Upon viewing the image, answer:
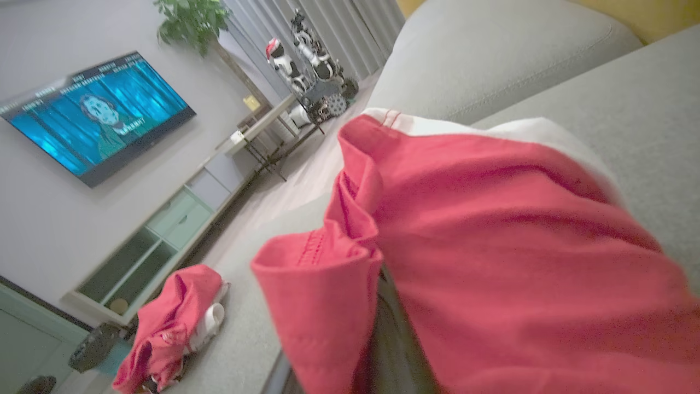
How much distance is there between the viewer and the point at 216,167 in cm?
236.6

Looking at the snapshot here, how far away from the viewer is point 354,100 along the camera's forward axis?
9.227 feet

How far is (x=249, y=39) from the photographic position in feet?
11.309

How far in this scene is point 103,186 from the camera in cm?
193.1

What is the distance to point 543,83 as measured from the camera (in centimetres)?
41.0

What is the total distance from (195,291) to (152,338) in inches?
2.66

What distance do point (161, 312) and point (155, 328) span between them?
22mm

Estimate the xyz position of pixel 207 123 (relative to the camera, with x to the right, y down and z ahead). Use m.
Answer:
(-1.492, -0.993, 2.784)

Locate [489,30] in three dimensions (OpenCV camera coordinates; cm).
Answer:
(30.7, -42.1, 58.7)

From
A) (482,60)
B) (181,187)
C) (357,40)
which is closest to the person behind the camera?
(482,60)

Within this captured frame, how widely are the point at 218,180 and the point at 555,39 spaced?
2441 millimetres

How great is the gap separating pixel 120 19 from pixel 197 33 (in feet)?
2.226

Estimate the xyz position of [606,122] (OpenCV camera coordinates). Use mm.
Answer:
(195, -74, 199)

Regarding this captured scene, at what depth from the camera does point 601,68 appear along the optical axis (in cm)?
26.5

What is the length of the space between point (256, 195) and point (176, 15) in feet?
6.634

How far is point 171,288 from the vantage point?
374mm

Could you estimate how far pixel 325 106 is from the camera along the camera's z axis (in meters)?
2.836

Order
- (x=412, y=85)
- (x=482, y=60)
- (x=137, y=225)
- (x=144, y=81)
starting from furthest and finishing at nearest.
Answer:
(x=144, y=81)
(x=137, y=225)
(x=412, y=85)
(x=482, y=60)

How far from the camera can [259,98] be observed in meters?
3.102

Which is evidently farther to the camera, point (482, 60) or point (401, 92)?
point (401, 92)

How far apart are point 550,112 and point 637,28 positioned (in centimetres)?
34.5

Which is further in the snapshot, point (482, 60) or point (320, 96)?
point (320, 96)

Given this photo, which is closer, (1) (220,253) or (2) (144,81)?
(1) (220,253)
